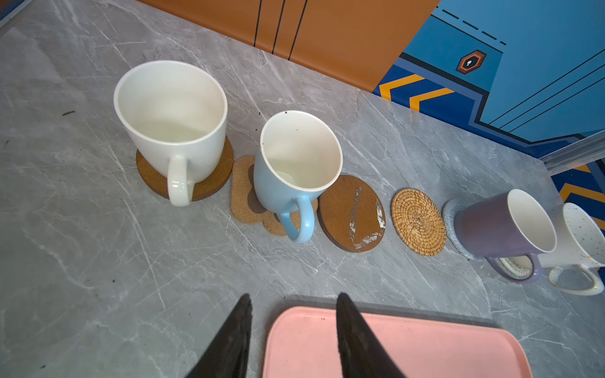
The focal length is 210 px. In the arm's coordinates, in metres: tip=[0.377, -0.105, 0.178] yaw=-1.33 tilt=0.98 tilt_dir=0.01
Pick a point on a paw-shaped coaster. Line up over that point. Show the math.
Paw-shaped coaster: at (242, 193)
Spot straight below the gripper: (243, 304)
Gap right in the picture ≈ -0.015 m
Gap up in the picture ≈ 0.119 m
Picture right, in the arm's axes = (cos(yaw), sin(yaw)) = (cos(-1.33), sin(-1.33)) = (0.238, -0.971)
Picture up, in the arm's axes = (-sin(yaw), cos(yaw)) = (0.971, 0.238)
Move = gap right × picture right + gap up × picture up = -0.015 × (0.238, -0.971) + 0.119 × (0.971, 0.238) = (0.112, 0.043) m
New position = tip + move = (0.377, -0.105) + (0.112, 0.043) = (0.489, -0.062) m
Length of the move = √(0.112² + 0.043²) = 0.120 m
Already lined up (within 0.02 m)? 0.120 ≥ 0.02, so no
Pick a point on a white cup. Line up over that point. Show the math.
White cup: at (170, 108)
Spot straight below the gripper: (243, 304)
Gap right in the picture ≈ -0.100 m
Gap up in the picture ≈ 0.168 m
Picture right, in the arm's axes = (cos(yaw), sin(yaw)) = (cos(-1.33), sin(-1.33)) = (0.238, -0.971)
Picture up, in the arm's axes = (-sin(yaw), cos(yaw)) = (0.971, 0.238)
Move = gap right × picture right + gap up × picture up = -0.100 × (0.238, -0.971) + 0.168 × (0.971, 0.238) = (0.139, 0.137) m
New position = tip + move = (0.377, -0.105) + (0.139, 0.137) = (0.516, 0.032) m
Length of the move = √(0.139² + 0.137²) = 0.195 m
Already lined up (within 0.02 m)? 0.195 ≥ 0.02, so no
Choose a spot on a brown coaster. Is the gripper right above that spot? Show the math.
Brown coaster: at (210, 186)
Spot straight below the gripper: (243, 304)
Gap right in the picture ≈ -0.054 m
Gap up in the picture ≈ 0.120 m
Picture right, in the arm's axes = (cos(yaw), sin(yaw)) = (cos(-1.33), sin(-1.33)) = (0.238, -0.971)
Picture up, in the arm's axes = (-sin(yaw), cos(yaw)) = (0.971, 0.238)
Move = gap right × picture right + gap up × picture up = -0.054 × (0.238, -0.971) + 0.120 × (0.971, 0.238) = (0.104, 0.081) m
New position = tip + move = (0.377, -0.105) + (0.104, 0.081) = (0.481, -0.024) m
Length of the move = √(0.104² + 0.081²) = 0.132 m
Lined up (within 0.02 m)? 0.132 ≥ 0.02, so no
